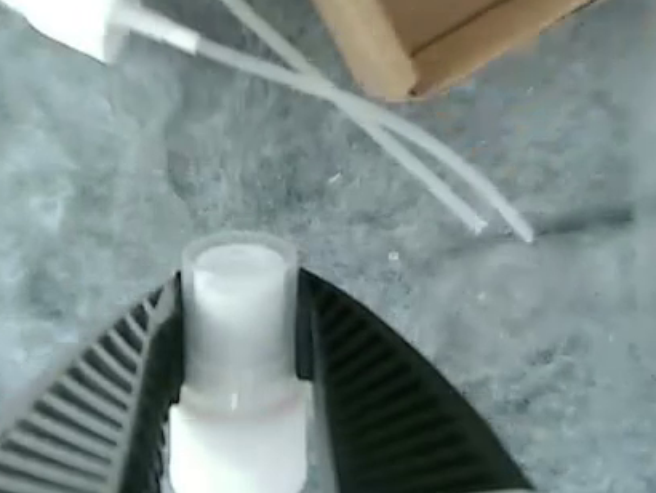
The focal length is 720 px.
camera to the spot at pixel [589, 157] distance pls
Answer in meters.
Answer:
Around 0.164 m.
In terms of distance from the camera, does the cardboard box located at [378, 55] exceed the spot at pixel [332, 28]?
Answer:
No.
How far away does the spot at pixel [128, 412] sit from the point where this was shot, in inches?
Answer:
The spot at pixel [128, 412] sits about 3.9 in away.
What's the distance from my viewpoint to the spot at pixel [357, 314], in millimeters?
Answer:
Its depth is about 124 mm.
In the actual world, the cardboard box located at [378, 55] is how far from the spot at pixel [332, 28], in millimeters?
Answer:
roughly 32 mm
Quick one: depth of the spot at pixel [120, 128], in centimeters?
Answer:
Close to 15.8 cm.
